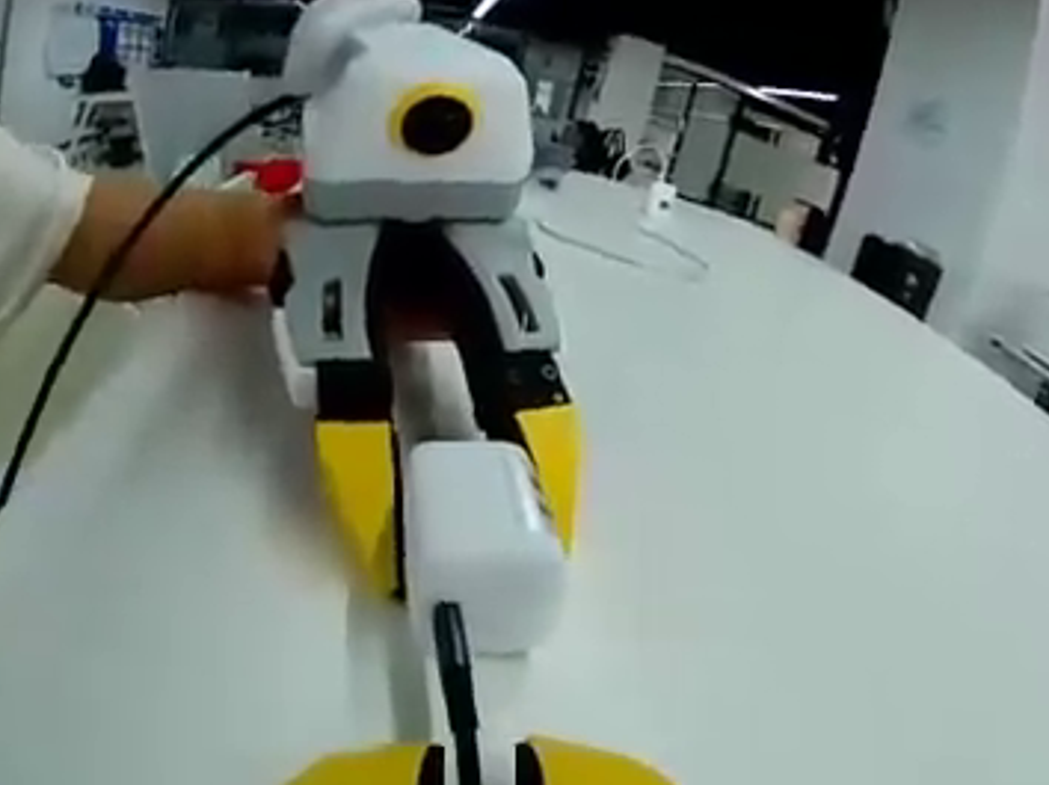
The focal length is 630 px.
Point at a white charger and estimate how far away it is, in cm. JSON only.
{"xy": [481, 534], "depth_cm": 14.4}
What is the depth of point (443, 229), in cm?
21.6
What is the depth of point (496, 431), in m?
0.199
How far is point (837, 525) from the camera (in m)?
0.255
